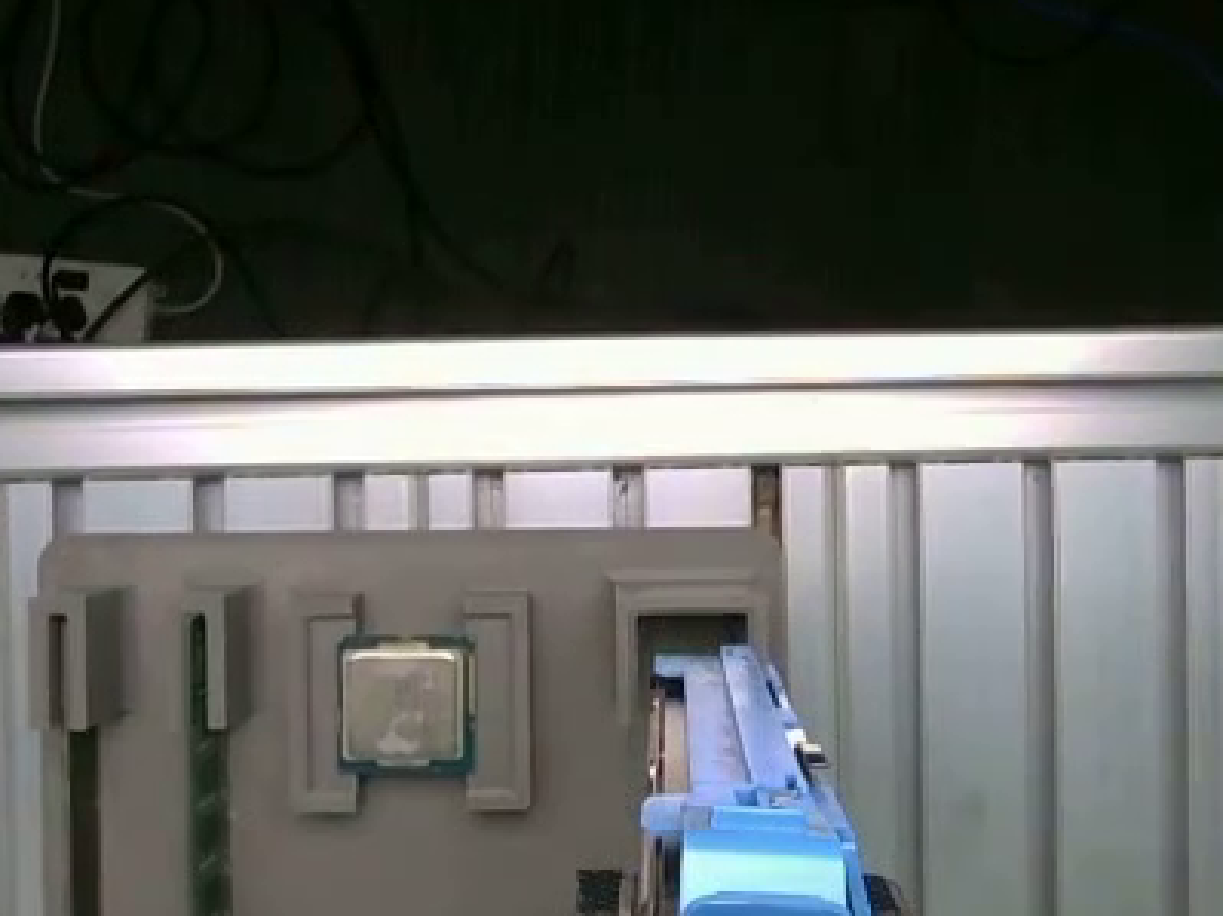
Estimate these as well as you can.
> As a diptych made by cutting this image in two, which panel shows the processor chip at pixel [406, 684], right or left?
Left.
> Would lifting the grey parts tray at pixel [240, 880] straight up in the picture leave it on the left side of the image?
Yes.
